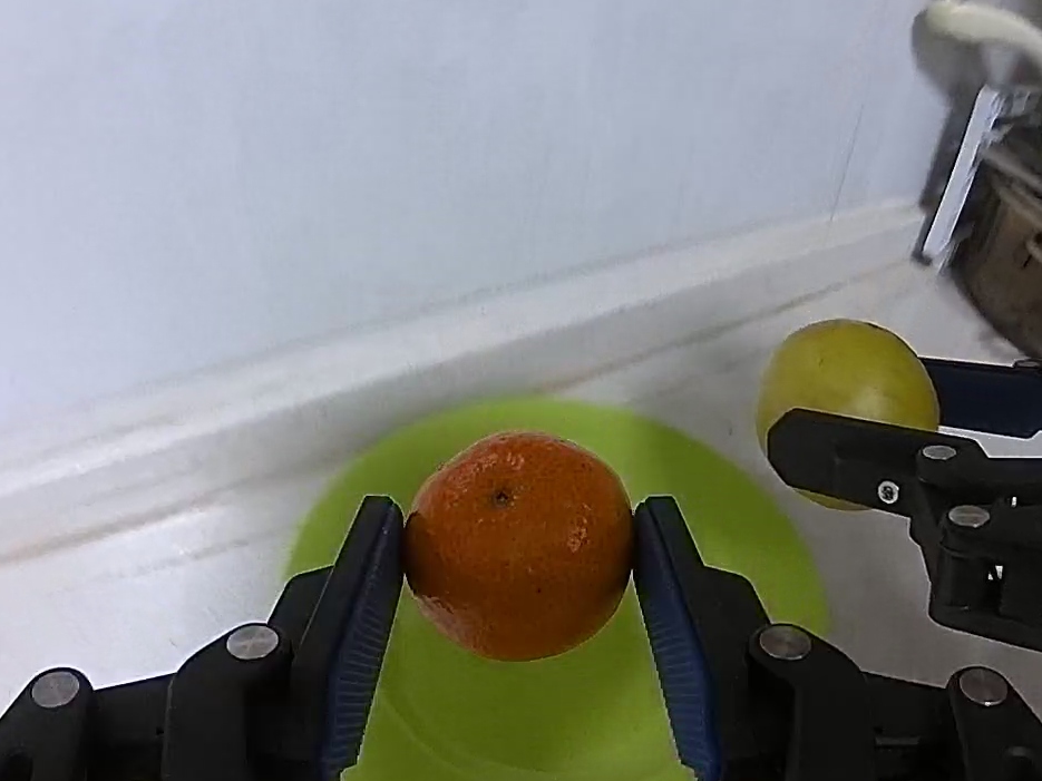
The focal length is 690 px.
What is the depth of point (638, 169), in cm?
33.6
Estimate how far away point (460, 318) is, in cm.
33.4
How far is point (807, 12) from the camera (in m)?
0.324
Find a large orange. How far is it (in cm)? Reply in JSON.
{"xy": [515, 556], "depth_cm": 10.3}
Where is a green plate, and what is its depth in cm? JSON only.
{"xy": [546, 768], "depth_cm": 21.4}
